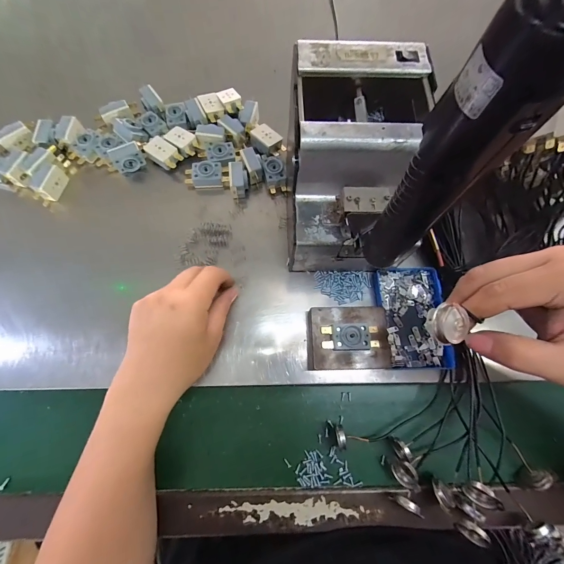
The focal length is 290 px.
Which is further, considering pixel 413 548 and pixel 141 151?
pixel 141 151

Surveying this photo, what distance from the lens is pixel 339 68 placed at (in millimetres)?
257

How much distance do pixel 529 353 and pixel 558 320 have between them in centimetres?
2.9

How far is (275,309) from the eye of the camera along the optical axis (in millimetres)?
343

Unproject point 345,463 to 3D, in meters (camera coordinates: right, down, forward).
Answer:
(0.068, 0.193, 0.308)

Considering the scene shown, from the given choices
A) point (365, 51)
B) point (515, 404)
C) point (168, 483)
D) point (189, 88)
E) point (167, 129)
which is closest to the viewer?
point (365, 51)

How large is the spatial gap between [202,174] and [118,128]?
0.438 ft

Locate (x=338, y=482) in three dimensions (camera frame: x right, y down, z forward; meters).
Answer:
(0.059, 0.209, 0.302)

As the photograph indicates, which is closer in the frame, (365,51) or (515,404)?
(365,51)

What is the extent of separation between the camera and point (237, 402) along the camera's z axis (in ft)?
1.061

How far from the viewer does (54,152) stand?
37.7cm

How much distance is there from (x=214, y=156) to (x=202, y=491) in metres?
0.388

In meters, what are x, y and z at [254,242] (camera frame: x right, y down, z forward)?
(-0.035, -0.049, 0.361)

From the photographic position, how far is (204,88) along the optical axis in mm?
533

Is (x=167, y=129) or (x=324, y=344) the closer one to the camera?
(x=324, y=344)

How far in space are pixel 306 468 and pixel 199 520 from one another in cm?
11.7

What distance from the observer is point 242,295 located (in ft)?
1.130

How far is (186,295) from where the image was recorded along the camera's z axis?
0.249 metres

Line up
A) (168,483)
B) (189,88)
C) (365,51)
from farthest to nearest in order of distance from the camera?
(189,88)
(168,483)
(365,51)

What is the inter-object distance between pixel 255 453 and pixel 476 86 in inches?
13.49

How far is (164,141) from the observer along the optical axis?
37.8cm

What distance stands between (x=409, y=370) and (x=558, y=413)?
0.560ft

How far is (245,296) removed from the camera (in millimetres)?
345
